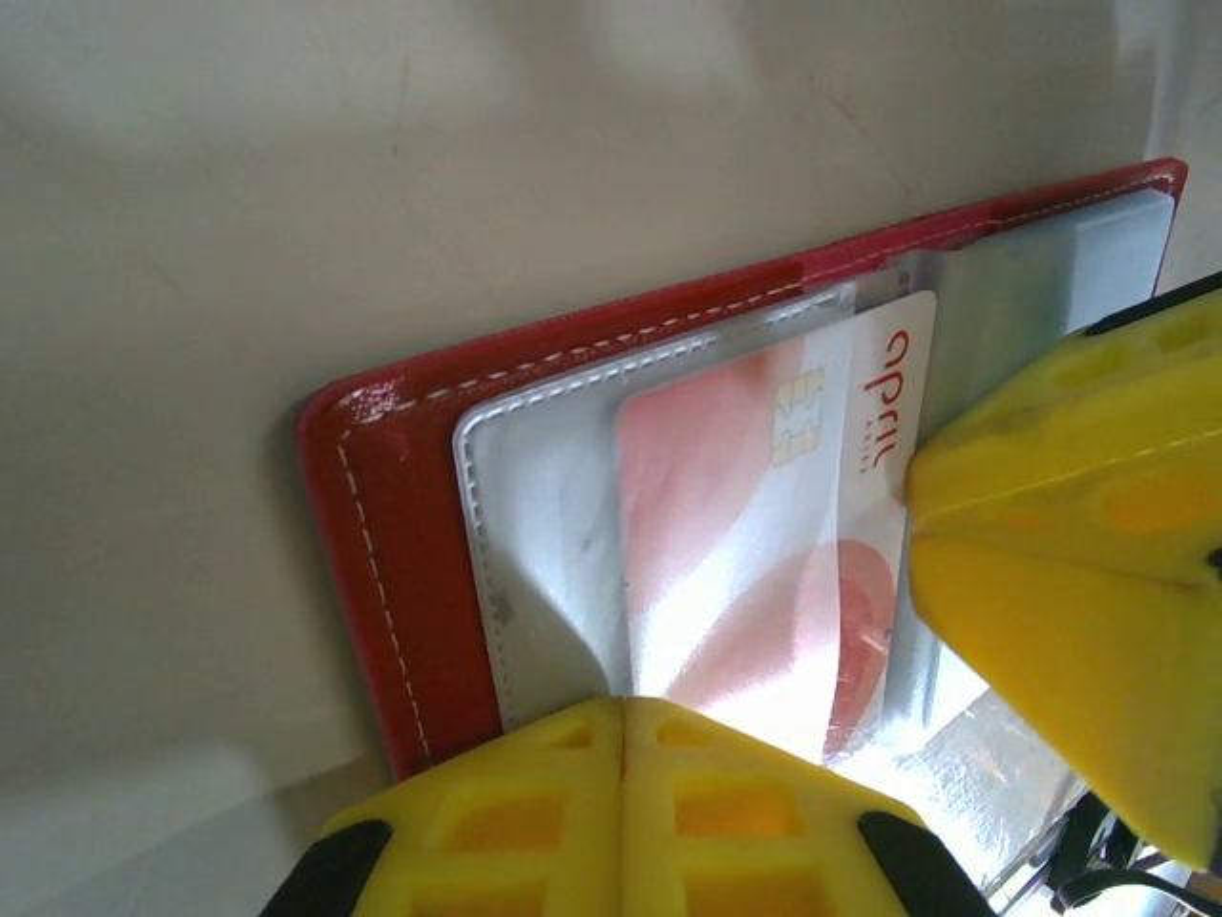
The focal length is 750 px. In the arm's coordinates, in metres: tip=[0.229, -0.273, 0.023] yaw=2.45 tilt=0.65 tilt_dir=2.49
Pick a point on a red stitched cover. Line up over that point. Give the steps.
Red stitched cover: at (375, 430)
Where the gripper would land: (598, 711)
Error right in the picture: about -0.024 m
Error up in the picture: about 0.048 m
Picture right, in the arm's axes = (cos(yaw), sin(yaw)) = (cos(2.45), sin(2.45)) = (-0.770, 0.638)
Picture up, in the arm's axes = (-sin(yaw), cos(yaw)) = (-0.638, -0.770)
Move = error right * picture right + error up * picture up = -0.024 * (-0.770, 0.638) + 0.048 * (-0.638, -0.770) = (-0.012, -0.052) m
New position = tip + move = (0.229, -0.273) + (-0.012, -0.052) = (0.217, -0.325) m
Length of the move = sqrt((-0.012)^2 + (-0.052)^2) = 0.053 m
Lined up already (within 0.02 m)? 0.053 >= 0.02, so no
